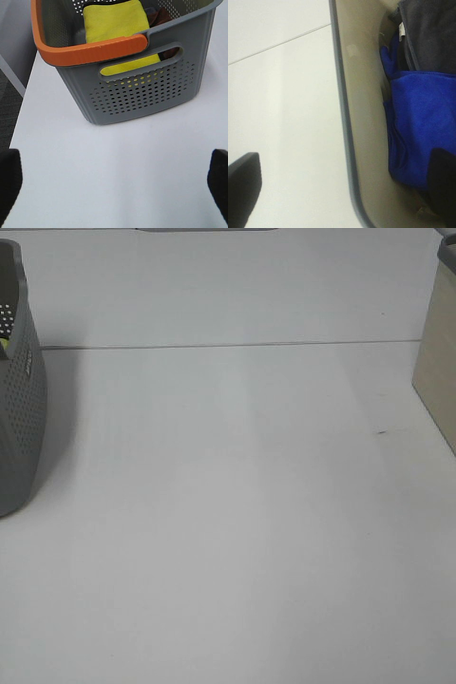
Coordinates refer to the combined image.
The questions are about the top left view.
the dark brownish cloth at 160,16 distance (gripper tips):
45 cm
